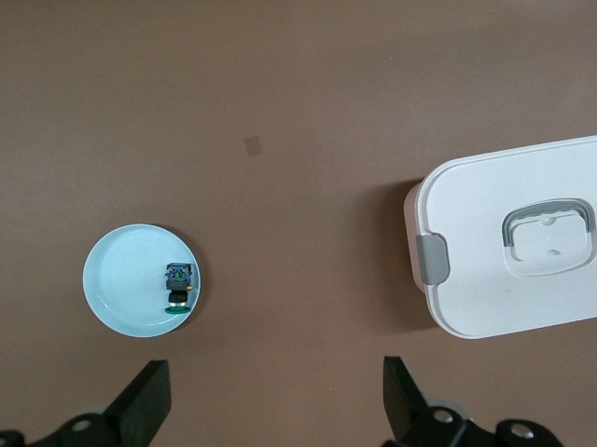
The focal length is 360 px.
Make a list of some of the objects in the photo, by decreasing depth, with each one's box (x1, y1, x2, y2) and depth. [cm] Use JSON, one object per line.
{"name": "light blue plate", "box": [83, 224, 201, 337], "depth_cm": 58.9}
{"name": "small toy robot", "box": [165, 263, 193, 314], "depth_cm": 56.9}
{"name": "white plastic storage box", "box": [405, 137, 597, 338], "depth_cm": 46.2}

